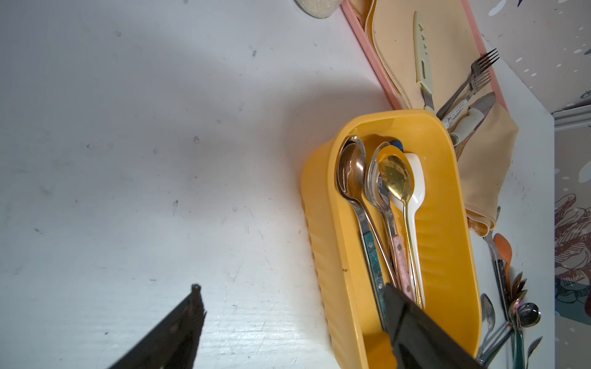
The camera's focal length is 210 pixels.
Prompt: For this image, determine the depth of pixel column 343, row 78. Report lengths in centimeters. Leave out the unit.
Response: 23.8

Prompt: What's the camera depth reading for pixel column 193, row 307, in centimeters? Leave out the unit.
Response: 8.3

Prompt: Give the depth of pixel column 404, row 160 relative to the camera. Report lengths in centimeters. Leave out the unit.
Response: 21.6

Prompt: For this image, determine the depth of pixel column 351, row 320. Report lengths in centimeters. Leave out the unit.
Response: 14.7

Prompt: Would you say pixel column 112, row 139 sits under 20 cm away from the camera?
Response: Yes.

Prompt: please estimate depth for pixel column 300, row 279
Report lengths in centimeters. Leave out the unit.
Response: 20.0

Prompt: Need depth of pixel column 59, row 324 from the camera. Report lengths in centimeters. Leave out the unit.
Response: 12.6

